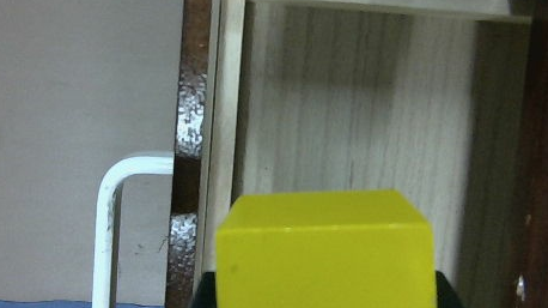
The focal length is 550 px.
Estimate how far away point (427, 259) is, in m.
0.12
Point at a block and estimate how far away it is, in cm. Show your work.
Pixel: (326, 279)
Endpoints: (217, 288), (434, 288)
Span in pixels = 434 − 217 = 217 px
Physical span ≈ 4.9 cm
Distance = focal length × physical span ÷ span in pixels = 550 × 4.9 ÷ 217 = 12.4 cm
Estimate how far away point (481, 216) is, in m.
0.25
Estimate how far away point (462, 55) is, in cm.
23.9
